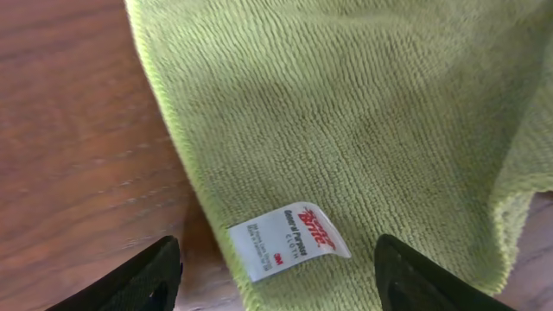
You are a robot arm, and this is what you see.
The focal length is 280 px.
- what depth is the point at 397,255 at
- The camera is 7.7 centimeters from the point at 397,255.
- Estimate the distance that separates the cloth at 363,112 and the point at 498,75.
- approx 5.1 centimeters
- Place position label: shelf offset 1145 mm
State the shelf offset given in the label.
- 1145 mm
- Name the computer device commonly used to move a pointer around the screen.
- A mouse
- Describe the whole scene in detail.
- A yellowish-green cloth lies on a brown wood-grain surface, with some folds at the right side. Near its lower edge is a small white tag or patch with reddish markings. Two dark, blurry gripper tips reach in from the bottom of the picture, one on each side of the tag.
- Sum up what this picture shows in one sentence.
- Two dark gripper tips are close to a yellow-green cloth with a small white and red tag, lying on a brown wooden-looking surface.
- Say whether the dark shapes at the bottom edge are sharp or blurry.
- Blurry
